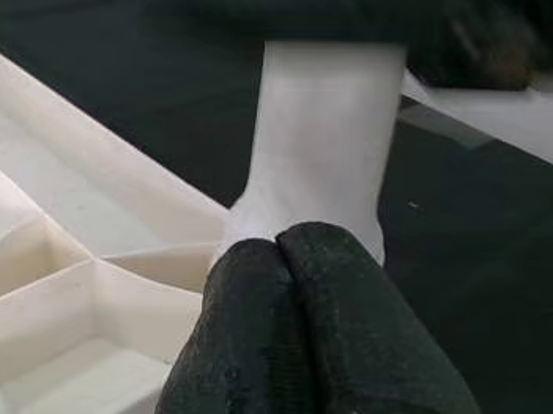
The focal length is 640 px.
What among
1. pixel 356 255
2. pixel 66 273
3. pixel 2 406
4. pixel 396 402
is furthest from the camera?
pixel 66 273

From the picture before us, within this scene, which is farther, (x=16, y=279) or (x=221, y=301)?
(x=16, y=279)

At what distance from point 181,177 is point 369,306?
0.839ft

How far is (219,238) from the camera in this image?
246 millimetres

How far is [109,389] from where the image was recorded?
20.3cm

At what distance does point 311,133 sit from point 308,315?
110 millimetres

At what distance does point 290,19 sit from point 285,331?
6.9cm

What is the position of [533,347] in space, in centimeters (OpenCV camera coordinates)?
(10.2, 5.5, 26.1)

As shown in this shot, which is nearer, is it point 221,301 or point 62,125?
point 221,301

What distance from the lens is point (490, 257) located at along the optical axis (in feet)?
1.02

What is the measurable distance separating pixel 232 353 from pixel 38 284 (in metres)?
0.15

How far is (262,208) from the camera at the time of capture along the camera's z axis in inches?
7.76

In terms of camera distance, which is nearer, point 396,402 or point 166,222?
point 396,402

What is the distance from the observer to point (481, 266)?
0.30 metres

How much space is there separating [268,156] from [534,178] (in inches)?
9.75

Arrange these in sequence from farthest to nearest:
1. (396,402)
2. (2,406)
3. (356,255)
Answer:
1. (2,406)
2. (356,255)
3. (396,402)

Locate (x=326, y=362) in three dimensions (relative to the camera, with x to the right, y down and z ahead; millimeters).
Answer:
(5, 16, 65)

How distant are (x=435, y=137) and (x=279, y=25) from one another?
30.4cm

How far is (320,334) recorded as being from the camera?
69 mm

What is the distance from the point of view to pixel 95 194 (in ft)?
0.95

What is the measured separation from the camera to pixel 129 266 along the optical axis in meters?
0.21

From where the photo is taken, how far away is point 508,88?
0.14m

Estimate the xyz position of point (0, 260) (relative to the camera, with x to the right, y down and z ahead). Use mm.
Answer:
(-92, 18, 211)
